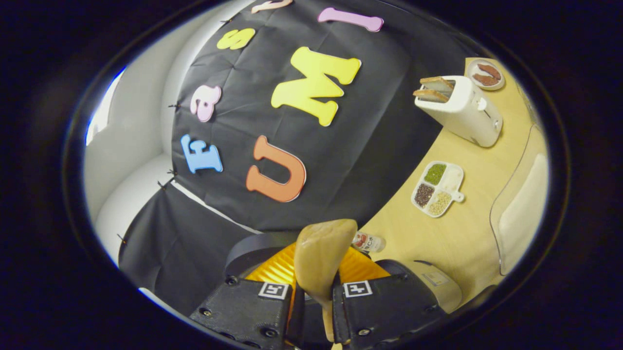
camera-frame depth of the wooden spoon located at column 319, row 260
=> The camera is 74mm from the wooden spoon located at column 319, row 260.
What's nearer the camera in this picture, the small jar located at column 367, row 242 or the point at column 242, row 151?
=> Pretty sure it's the small jar located at column 367, row 242.
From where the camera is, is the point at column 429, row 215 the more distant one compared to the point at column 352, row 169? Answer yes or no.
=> No
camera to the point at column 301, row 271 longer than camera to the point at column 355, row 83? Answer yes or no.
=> No
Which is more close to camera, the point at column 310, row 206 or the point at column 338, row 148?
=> That's the point at column 338, row 148.
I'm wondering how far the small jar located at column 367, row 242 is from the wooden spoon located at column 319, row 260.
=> 457mm or so.
